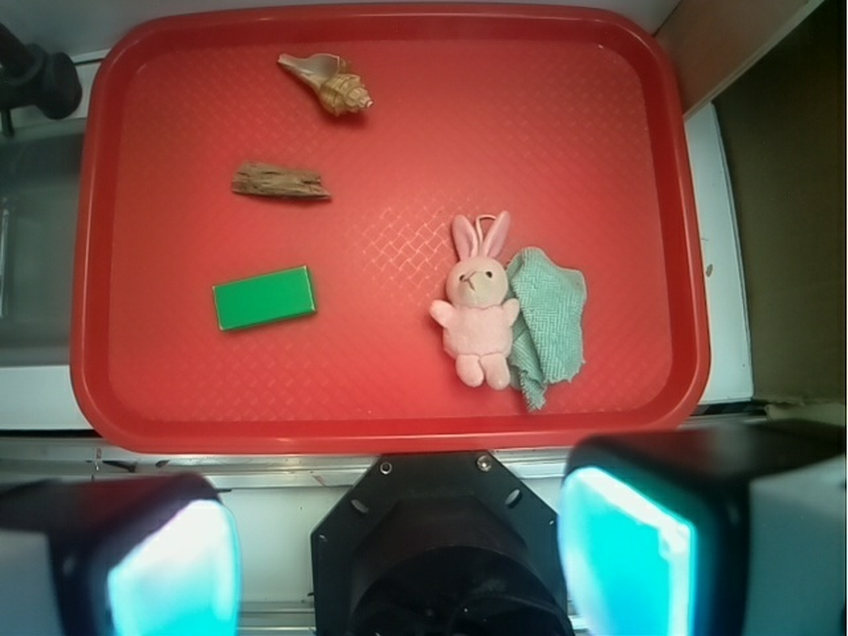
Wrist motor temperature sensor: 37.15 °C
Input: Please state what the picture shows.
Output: The picture shows several small objects, including a pink plush rabbit and a seashell, resting on a red tray in front of a robotic gripper.
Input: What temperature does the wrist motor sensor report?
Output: The wrist motor sensor reports a temperature of 37.15 °C.
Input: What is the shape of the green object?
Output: A rectangular block.
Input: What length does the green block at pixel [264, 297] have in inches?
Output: 2.4in.
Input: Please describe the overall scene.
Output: A red tray with a textured surface holds a spiral seashell, a piece of brown wood, a green block, a pink plush rabbit and a teal cloth. The rabbit lies against the cloth on the right side of the tray, while the other items are spread over the left side. Dark gripper parts with bright cyan glowing areas are visible along the bottom of the view.
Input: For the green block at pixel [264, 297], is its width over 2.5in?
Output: No.
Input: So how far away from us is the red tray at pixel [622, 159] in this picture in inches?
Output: 11.6in.
